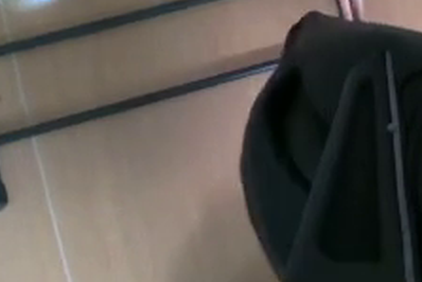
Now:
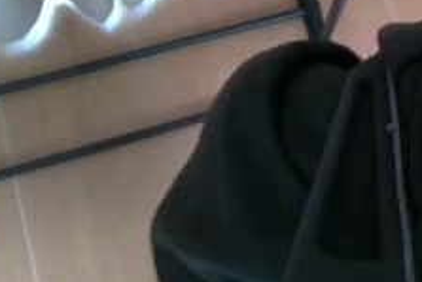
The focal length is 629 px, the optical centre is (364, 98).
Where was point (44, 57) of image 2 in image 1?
[59, 10]
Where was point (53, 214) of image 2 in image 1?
[74, 175]
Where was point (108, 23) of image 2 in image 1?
out of view
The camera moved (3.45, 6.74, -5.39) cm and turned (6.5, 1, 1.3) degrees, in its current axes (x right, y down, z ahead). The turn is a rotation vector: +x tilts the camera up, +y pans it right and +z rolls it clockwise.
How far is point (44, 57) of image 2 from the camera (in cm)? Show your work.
Same point in image 1: (59, 10)
Lens distortion: small
With the camera's turn undone = (59, 10) rotated by (-6.5, -1, -1.3) degrees = (47, 89)
Parallax in y = 89 − 57 = 32 px
Pixels from centre = 89 − 98 = -9 px
Depth = (focal length × move down − pixels from centre × move ahead) ÷ parallax = (629 × 6.74 − (-9) × (-5.39)) ÷ 32 = (4239.46 − 48.51) ÷ 32 = 4190.95 ÷ 32 = 131.0 cm
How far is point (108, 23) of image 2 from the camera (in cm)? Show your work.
Same point in image 1: out of view, so can't triangulate
Depth by eye ≈ 132.7 cm
